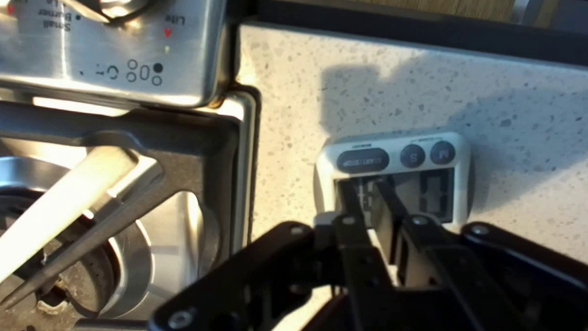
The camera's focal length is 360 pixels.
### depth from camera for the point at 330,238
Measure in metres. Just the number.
0.124

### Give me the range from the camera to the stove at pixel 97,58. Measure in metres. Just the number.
0.158

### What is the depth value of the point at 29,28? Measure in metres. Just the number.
0.158

